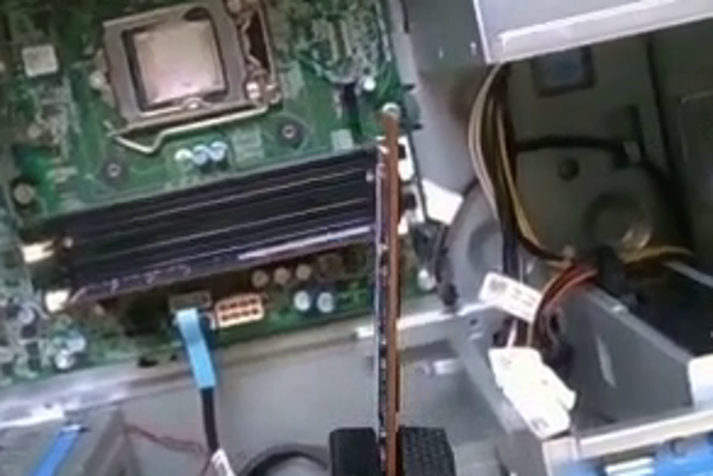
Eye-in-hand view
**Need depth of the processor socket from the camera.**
0.397 m.

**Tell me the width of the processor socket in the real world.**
0.066 m.

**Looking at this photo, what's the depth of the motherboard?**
0.401 m.

